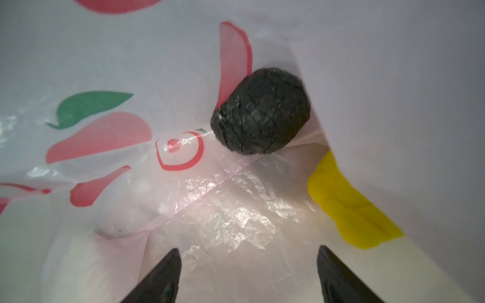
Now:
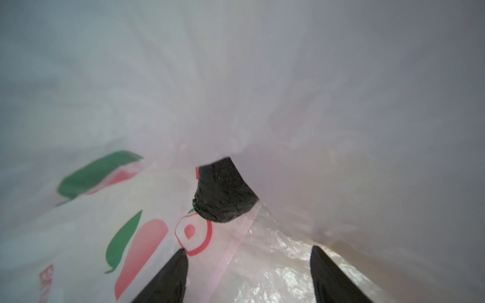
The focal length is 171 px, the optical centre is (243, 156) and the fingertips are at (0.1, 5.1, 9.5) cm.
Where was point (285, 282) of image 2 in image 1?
[256, 228]
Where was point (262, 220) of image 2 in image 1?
[259, 167]
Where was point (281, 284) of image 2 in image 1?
[251, 228]
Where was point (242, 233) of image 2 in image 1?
[233, 171]
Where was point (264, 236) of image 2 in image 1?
[255, 182]
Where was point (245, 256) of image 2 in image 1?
[228, 192]
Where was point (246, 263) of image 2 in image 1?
[226, 198]
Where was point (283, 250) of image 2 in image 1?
[267, 201]
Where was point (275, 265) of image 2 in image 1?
[254, 210]
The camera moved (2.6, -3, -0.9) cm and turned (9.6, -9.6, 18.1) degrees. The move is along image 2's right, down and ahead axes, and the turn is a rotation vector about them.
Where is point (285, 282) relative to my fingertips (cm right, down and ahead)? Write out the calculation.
Match in image 1: (256, 228)
Lens distortion: small
With the camera's turn undone = (256, 228) rotated by (-9.6, 9.6, -18.1) degrees = (318, 254)
Disparity in x = 318 − 285 = 33 px
Pixels from centre = 318 − 243 = 75 px
Depth = (focal length × move right − pixels from centre × move ahead) / disparity = (171 × 2.6 − 75 × (-0.9)) / 33 = (444.6 − (-67.5)) / 33 = 512.1 / 33 = 15.5 cm
Right of the camera ≈ 3.8 cm
Down from the camera ≈ 10.7 cm
From the fingertips = (right, down, depth) − fingertips = (3.8, 10.7, 15.5) − (0.1, 5.1, 9.5) = (3.7, 5.6, 6.0) cm
Between the fingers? no
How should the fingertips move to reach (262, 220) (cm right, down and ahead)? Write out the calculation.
Match in image 1: (259, 167)
Lens distortion: small, but non-square pixels can throw off triangulation
Depth ≈ 17.1 cm
Right of the camera ≈ 1.8 cm
Down from the camera ≈ 6.0 cm
From the fingertips = (right, down, depth) − fingertips = (1.8, 6.0, 17.1) − (0.1, 5.1, 9.5) = (1.7, 0.9, 7.6) cm
Between the fingers? no
